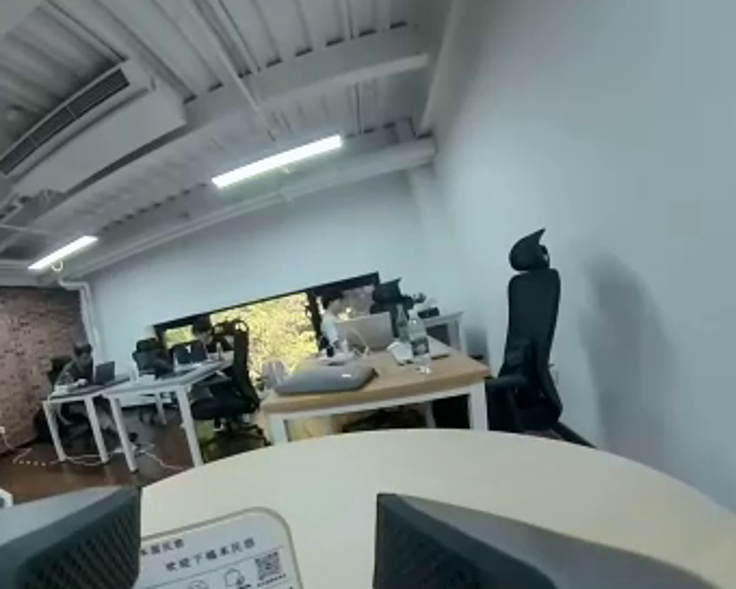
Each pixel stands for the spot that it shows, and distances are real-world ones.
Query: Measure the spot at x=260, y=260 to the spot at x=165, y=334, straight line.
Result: The estimated distance from the spot at x=165, y=334 to the spot at x=260, y=260 is 1.83 m.
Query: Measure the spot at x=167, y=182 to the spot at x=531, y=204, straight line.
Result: The estimated distance from the spot at x=531, y=204 to the spot at x=167, y=182 is 3.55 m.
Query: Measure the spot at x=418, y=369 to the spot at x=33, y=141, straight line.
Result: The estimated distance from the spot at x=33, y=141 to the spot at x=418, y=369 is 2.69 m.
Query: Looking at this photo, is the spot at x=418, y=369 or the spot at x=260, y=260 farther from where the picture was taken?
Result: From the camera's viewpoint, the farther of the spot at x=418, y=369 and the spot at x=260, y=260 is the spot at x=260, y=260.
